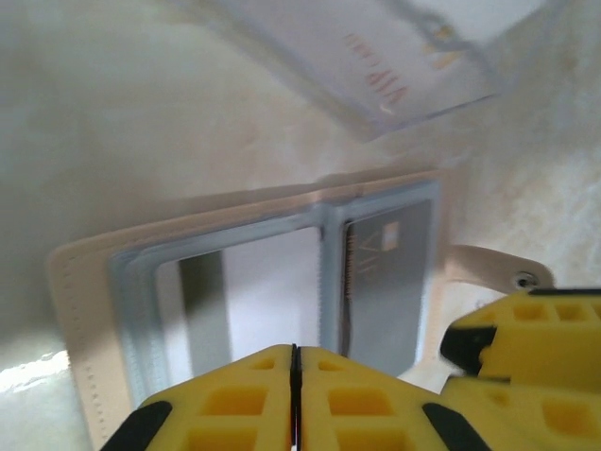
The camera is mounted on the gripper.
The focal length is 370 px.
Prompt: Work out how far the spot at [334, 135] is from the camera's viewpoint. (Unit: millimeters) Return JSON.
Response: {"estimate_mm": 131}

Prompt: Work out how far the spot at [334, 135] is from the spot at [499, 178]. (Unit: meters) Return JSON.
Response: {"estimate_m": 0.12}

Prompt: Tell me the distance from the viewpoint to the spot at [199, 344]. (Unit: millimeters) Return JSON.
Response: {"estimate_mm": 120}

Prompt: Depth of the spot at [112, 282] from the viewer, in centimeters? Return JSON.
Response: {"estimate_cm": 10}

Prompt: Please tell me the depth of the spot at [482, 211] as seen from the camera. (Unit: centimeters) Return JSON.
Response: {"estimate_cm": 20}

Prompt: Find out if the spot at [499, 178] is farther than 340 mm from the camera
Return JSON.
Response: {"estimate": false}

